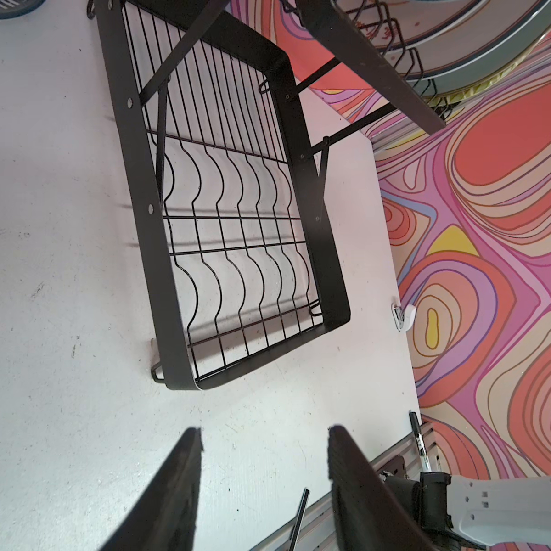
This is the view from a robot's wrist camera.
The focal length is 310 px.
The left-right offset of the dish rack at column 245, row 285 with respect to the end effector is 2.1 cm to the left.
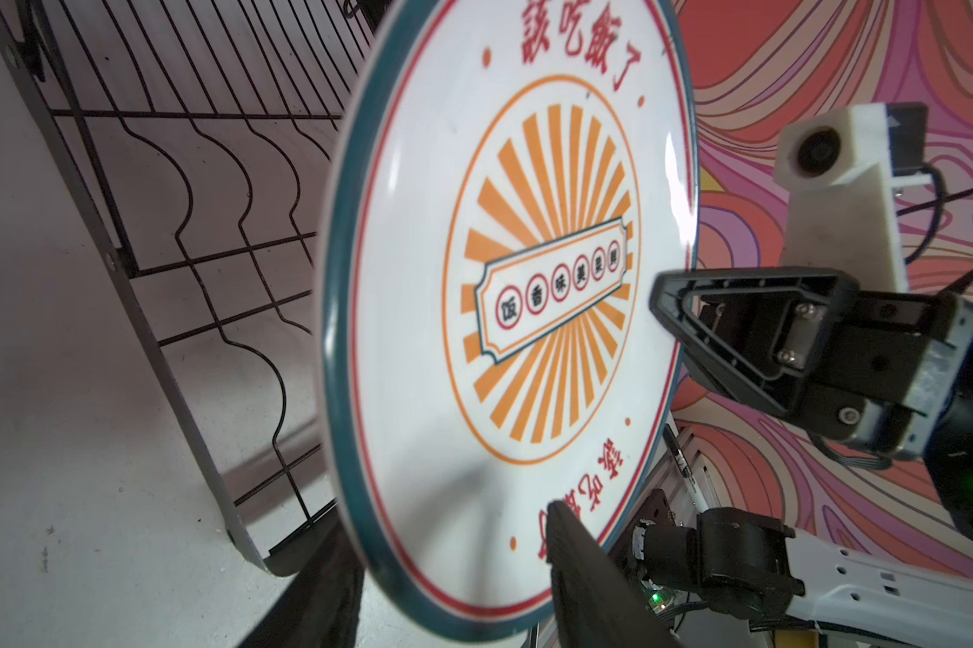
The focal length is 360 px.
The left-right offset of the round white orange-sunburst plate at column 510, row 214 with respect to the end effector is 1.5 cm to the right.
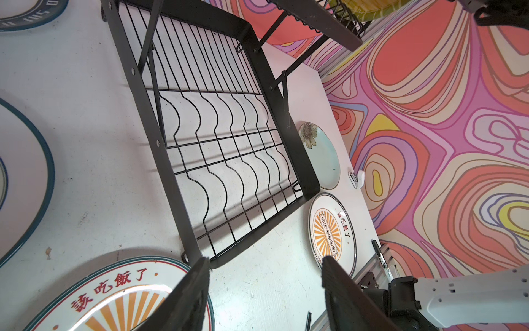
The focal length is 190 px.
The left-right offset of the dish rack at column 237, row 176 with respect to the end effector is 4.8 cm to the left.
